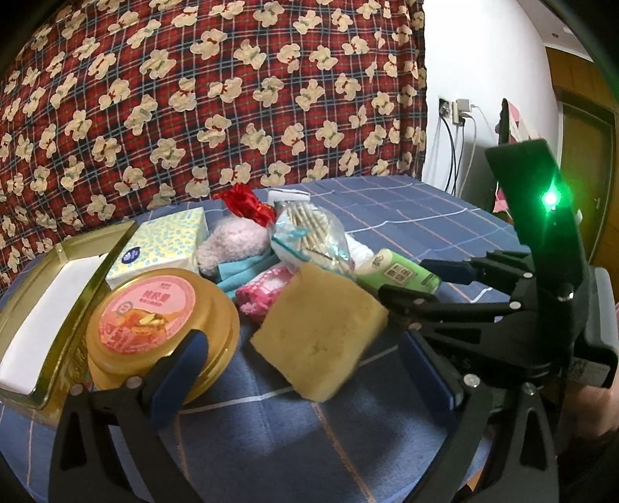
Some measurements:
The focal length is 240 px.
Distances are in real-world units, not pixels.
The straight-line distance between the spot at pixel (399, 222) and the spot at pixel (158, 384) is 37.0 cm.
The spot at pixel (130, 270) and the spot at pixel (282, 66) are 50.4 cm apart.
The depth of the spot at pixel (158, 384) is 6.6 cm.
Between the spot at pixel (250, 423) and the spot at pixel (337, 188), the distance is 49.5 cm.
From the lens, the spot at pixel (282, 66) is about 38.4 cm away.
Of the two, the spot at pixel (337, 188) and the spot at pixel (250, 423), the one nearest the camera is the spot at pixel (250, 423).
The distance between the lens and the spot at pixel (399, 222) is 35.2 cm.
